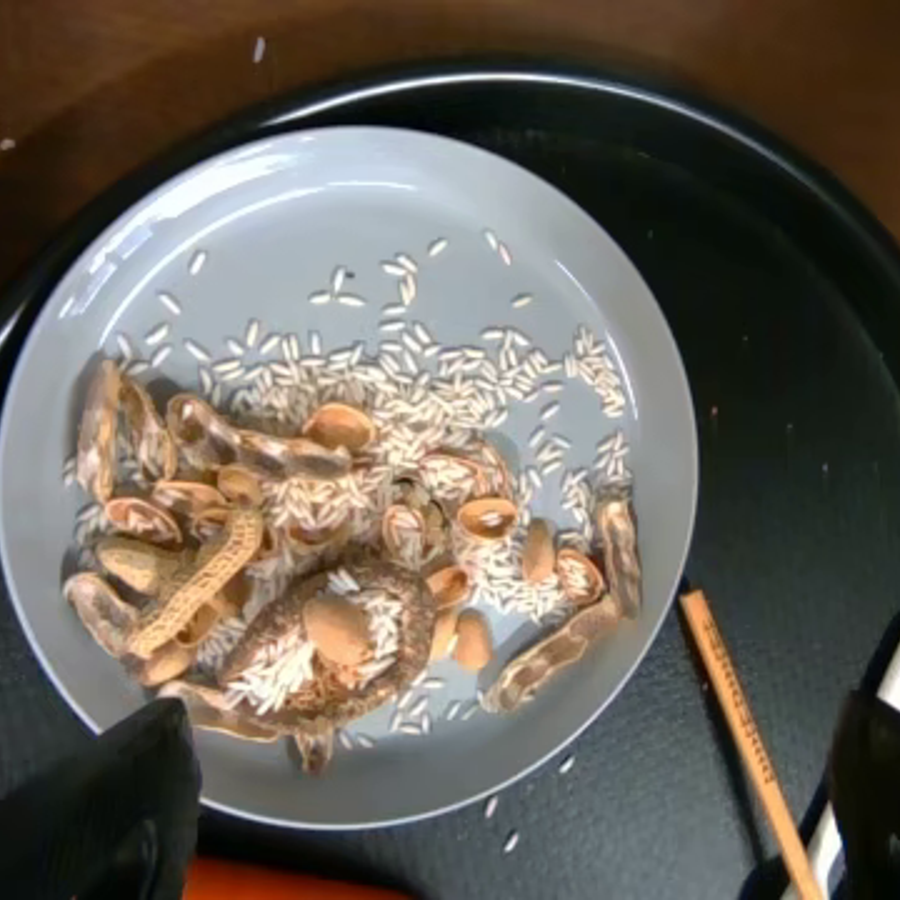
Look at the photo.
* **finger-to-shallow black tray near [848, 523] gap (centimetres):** 23.3
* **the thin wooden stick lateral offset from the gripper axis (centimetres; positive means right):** 6.3
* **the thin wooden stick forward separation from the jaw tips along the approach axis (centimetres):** 14.6
